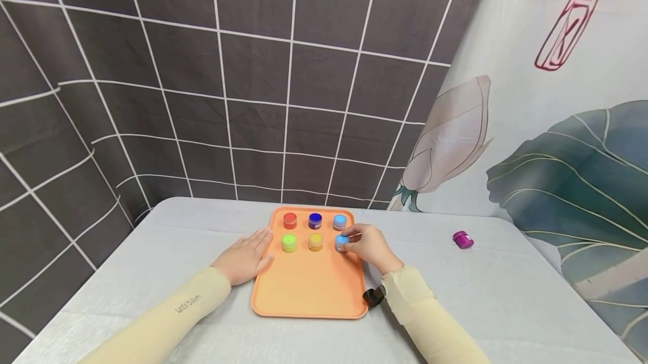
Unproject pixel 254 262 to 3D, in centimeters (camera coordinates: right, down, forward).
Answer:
(-13.1, 17.9, 47.4)

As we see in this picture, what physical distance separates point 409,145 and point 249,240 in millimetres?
436

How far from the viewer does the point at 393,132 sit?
0.53 meters

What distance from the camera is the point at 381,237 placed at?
1.525 feet

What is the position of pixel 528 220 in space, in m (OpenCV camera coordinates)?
(0.587, 0.119, 0.670)

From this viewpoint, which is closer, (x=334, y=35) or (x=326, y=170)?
(x=334, y=35)

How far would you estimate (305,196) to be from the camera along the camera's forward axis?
662mm

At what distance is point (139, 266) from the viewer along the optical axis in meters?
0.48

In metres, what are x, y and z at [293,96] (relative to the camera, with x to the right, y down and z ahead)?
(-0.056, -0.196, 0.491)

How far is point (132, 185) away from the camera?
594 millimetres

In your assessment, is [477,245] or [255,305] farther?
[477,245]

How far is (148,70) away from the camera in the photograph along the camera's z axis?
44.6cm

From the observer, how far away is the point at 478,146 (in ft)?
1.86

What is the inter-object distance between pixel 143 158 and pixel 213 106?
0.817 ft

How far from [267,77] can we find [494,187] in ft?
2.16

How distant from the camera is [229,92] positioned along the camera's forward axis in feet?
1.56

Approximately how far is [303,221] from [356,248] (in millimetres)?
186

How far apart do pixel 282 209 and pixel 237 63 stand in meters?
0.39

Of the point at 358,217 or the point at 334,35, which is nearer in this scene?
the point at 334,35

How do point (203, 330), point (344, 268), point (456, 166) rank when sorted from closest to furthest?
point (203, 330)
point (344, 268)
point (456, 166)

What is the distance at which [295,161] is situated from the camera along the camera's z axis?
592 mm

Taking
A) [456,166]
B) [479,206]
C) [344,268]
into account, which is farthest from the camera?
[479,206]

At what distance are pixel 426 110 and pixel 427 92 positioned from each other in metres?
0.04
